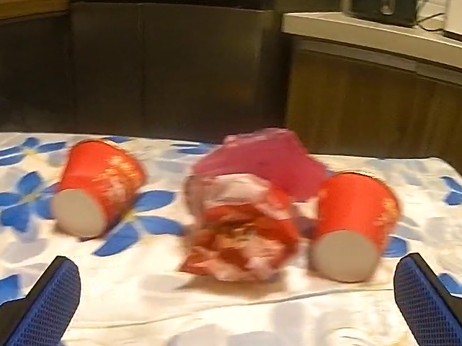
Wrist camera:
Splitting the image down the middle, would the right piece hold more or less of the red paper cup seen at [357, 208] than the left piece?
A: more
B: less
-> A: more
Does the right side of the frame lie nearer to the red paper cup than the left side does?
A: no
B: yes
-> B: yes
